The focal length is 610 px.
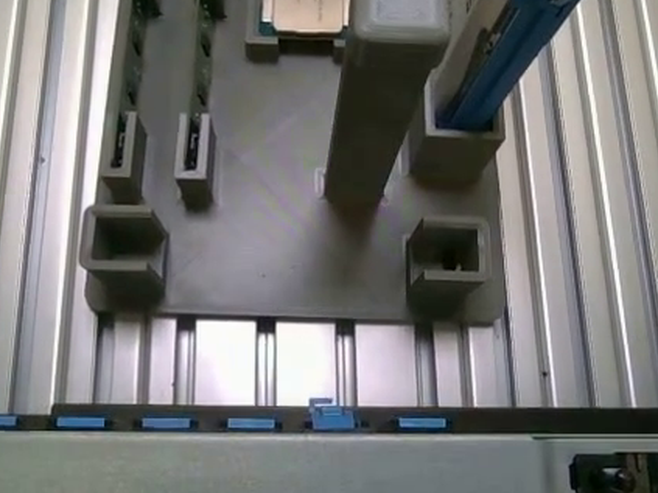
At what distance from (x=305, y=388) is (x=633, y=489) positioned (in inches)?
7.57

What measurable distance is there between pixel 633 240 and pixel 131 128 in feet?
0.88

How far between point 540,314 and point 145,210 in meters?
0.20

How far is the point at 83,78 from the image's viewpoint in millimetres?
343

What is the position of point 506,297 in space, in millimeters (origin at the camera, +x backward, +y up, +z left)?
(-316, -27, -91)

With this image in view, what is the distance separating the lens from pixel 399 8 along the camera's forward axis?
0.19 metres

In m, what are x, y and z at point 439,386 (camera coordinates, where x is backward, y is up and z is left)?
(-0.297, -0.069, -0.054)

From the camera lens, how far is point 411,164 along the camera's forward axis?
324 mm

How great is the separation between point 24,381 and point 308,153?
183 millimetres

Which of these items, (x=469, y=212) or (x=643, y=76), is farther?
(x=643, y=76)

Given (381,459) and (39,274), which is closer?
(381,459)

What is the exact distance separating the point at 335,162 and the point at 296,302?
0.07 meters

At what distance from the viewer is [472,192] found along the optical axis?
1.086 feet

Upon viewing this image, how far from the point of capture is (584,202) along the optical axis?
13.39 inches

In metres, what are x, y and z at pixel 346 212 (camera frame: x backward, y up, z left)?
(-0.320, 0.017, -0.009)

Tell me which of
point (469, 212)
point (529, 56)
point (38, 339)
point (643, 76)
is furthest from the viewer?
point (643, 76)

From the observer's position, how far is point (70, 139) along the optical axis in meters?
0.33

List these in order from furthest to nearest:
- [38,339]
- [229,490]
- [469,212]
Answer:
[469,212] > [38,339] > [229,490]

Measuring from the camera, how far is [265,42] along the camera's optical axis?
0.33 m

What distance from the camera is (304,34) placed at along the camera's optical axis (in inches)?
13.30

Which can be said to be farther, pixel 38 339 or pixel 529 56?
pixel 38 339

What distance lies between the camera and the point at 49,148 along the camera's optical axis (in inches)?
12.93

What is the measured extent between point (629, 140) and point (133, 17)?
0.28 metres
